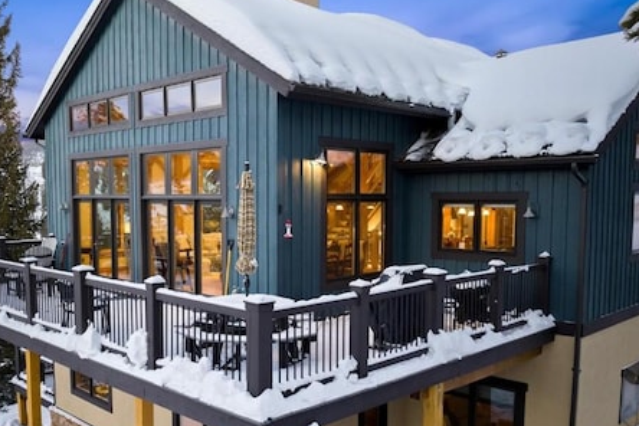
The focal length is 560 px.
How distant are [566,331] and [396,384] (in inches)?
149

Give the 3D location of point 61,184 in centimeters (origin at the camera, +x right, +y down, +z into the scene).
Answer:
(-577, -63, 1210)

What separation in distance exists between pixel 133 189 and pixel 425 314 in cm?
630

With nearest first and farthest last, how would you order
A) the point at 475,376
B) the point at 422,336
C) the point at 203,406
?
1. the point at 203,406
2. the point at 422,336
3. the point at 475,376

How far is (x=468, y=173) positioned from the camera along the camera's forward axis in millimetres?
9249

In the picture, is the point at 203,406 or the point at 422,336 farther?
the point at 422,336

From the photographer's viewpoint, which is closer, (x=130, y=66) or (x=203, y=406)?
(x=203, y=406)

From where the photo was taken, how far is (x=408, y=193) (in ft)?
32.4

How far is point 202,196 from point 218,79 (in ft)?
6.11

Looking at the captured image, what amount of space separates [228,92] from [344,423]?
17.0 feet

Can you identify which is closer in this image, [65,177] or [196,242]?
[196,242]

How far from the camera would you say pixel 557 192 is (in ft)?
27.7

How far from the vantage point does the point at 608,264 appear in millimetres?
8886

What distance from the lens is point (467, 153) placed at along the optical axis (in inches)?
353

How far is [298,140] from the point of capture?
809 cm

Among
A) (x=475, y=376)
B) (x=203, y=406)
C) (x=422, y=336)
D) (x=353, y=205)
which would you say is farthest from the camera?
(x=353, y=205)

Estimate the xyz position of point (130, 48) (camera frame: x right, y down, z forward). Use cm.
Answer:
(-347, -302, 1014)

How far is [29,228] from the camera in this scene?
17577 mm

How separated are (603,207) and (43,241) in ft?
36.8

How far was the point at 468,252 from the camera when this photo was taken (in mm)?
9353

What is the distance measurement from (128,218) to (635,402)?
9731mm

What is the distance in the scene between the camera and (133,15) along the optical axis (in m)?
9.95

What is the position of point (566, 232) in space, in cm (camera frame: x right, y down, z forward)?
(352, 29, 834)
